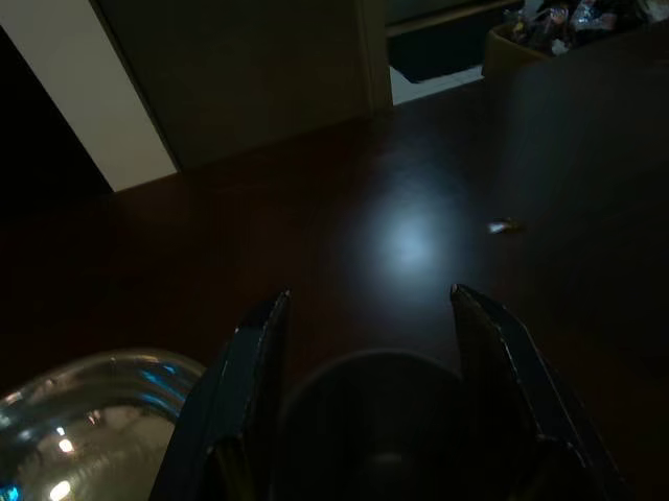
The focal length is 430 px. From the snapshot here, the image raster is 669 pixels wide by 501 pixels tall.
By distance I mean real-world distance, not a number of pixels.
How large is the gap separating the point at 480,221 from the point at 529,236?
4.0 cm

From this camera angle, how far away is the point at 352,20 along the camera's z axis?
3.081 feet

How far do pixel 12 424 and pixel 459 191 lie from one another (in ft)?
1.15

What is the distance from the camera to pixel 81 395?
22.4 centimetres

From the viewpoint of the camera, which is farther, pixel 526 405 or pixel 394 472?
pixel 394 472

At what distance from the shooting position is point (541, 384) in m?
0.07

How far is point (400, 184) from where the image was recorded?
0.41m

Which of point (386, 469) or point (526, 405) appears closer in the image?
point (526, 405)

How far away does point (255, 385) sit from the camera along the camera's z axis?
2.95 inches

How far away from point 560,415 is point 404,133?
0.44 m

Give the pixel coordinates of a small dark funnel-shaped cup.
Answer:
[382,419]

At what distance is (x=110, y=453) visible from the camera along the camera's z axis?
0.22m

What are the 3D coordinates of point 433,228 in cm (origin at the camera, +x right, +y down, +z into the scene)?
(7.8, -1.5, 35.5)

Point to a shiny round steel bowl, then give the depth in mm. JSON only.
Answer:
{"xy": [95, 419], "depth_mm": 224}

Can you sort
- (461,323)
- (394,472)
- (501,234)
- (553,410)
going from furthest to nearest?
(501,234) → (394,472) → (461,323) → (553,410)

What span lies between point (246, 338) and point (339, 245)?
276 millimetres

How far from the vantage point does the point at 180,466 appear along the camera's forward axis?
6.4 centimetres

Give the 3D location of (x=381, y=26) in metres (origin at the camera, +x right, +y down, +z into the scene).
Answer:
(0.095, -0.496, 0.959)

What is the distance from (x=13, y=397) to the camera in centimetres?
21.7
